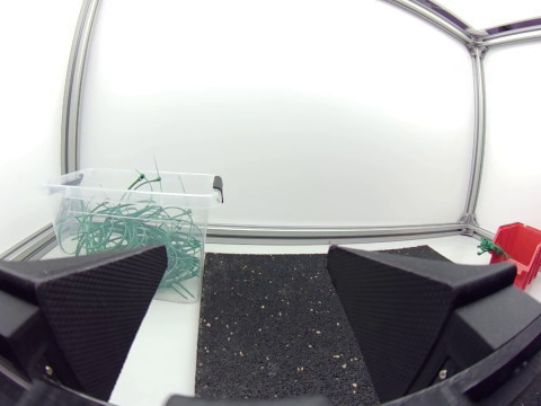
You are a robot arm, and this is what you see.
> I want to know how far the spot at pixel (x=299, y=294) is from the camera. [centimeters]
39.8 cm
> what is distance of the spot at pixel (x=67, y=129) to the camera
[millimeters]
453 mm
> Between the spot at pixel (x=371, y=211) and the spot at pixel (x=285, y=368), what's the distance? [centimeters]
57.5 cm
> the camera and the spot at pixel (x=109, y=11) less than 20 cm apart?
no
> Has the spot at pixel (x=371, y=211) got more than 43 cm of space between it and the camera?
yes
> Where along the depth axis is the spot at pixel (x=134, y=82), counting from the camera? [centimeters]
50.9 cm
